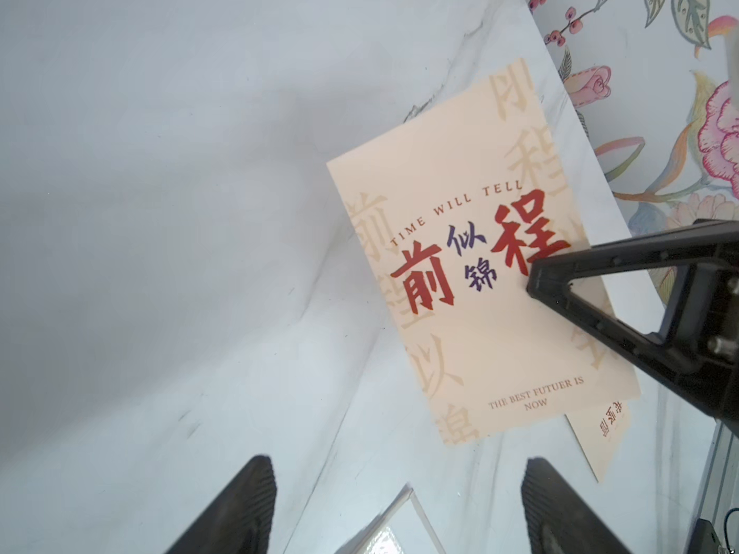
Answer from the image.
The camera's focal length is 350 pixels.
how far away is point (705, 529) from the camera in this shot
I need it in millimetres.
Point (705, 529) sits about 346 mm away.
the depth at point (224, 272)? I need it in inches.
Roughly 7.8 in from the viewpoint.
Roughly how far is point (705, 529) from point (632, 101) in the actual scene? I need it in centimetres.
That's roughly 50.0 cm.
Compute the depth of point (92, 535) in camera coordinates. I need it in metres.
It's roughly 0.150 m from the lens.
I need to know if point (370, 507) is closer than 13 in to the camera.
Yep.
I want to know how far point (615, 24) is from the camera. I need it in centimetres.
About 44.0 cm.
